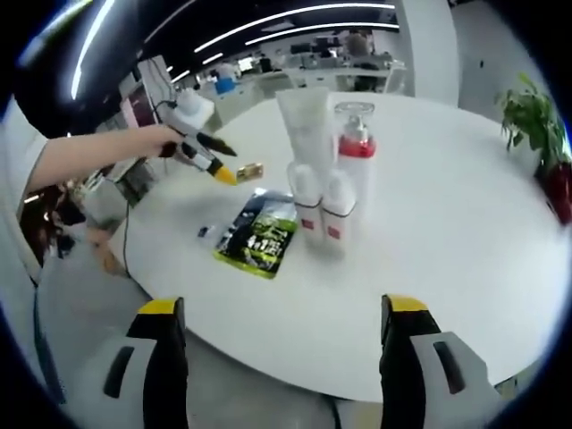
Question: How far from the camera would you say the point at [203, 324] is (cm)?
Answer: 20.6 cm

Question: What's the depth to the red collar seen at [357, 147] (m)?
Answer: 0.166 m

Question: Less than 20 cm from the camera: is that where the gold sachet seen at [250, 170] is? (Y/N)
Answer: N

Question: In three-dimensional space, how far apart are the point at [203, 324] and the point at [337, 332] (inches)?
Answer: 6.7 in

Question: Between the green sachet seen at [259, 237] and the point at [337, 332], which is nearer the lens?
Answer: the point at [337, 332]

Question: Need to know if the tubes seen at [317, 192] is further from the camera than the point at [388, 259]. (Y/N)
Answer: N

